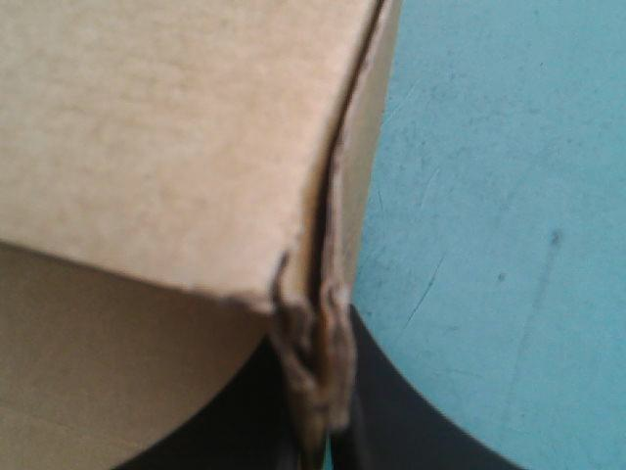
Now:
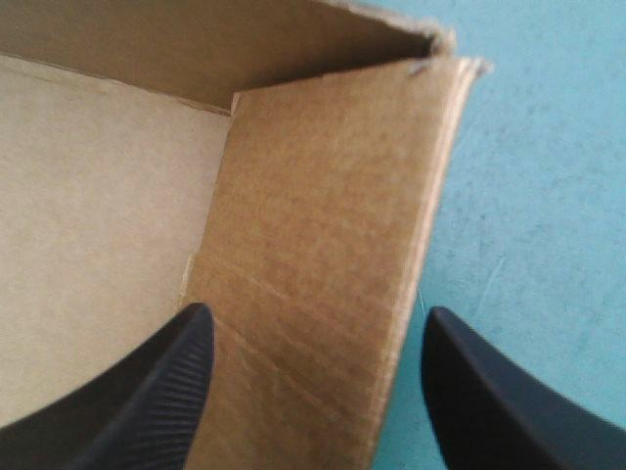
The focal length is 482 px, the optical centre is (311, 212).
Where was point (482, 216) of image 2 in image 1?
[424, 141]
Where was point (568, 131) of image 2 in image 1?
[480, 86]
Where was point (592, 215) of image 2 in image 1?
[498, 140]
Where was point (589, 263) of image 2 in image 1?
[497, 171]
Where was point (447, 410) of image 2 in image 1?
on the gripper
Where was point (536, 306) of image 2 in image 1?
[462, 201]
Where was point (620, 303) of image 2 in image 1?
[520, 197]
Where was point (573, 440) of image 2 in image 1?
on the gripper
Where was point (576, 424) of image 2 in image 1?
on the gripper
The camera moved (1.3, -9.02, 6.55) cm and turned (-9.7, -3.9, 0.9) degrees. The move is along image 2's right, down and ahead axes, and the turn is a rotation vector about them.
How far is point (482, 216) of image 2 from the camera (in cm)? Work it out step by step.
In image 1: (424, 141)
Lens distortion: small
Without the rotation = (424, 141) rotated by (9.7, 3.9, -0.9) degrees = (463, 50)
Parallax in y = 50 - 216 = -166 px
Pixels from centre = 50 - 212 = -162 px
Depth = (focal length × move down - pixels from centre × move ahead) / parallax = (482 × (-9.02) - (-162) × 6.55) / (-166) = (-4347.64 - (-1061.1)) / (-166) = -3286.54 / (-166) = 19.8 cm
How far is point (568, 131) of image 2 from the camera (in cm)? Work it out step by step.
In image 1: (480, 86)
Lens distortion: small
Without the rotation = (480, 86) rotated by (9.7, 3.9, -0.9) degrees = (527, -14)
Parallax in y = -14 - 131 = -145 px
Pixels from centre = -14 - 212 = -226 px
Depth = (focal length × move down - pixels from centre × move ahead) / parallax = (482 × (-9.02) - (-226) × 6.55) / (-145) = (-4347.64 - (-1480.3)) / (-145) = -2867.34 / (-145) = 19.8 cm
